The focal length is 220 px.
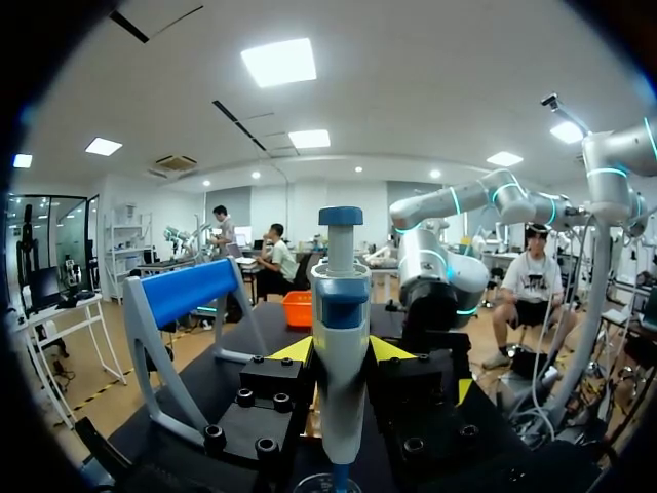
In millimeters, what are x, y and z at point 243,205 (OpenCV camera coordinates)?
(-2690, -1444, 5608)

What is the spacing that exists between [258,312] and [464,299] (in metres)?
0.756

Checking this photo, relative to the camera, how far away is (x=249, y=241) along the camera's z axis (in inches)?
222.87

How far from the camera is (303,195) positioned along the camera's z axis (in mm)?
5469

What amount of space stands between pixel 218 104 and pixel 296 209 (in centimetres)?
381.6

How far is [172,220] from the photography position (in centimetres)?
430.1

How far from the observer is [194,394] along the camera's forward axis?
1.023 ft

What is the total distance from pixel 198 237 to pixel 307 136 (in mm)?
2227

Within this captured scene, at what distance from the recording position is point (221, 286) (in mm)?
387

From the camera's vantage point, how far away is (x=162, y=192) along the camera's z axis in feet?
12.512

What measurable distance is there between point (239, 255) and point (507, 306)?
124.98 inches

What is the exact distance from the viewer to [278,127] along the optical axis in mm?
2645

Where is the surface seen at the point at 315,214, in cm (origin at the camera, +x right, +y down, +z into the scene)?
(-61.1, -110.5, 550.8)

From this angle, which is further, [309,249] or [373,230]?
[373,230]

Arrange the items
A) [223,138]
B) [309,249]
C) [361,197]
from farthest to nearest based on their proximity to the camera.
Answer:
[361,197] > [309,249] > [223,138]

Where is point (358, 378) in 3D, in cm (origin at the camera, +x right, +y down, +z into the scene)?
(0.9, 5.8, 9.2)

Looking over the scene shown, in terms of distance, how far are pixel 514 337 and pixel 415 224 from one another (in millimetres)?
2380

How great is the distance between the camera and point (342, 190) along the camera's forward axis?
5507mm

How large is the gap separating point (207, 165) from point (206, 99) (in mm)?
2461

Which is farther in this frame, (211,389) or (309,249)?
(309,249)

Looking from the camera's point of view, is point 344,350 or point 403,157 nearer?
point 344,350

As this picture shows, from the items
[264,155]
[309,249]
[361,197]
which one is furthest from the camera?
[361,197]

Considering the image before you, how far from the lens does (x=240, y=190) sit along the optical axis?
18.237ft
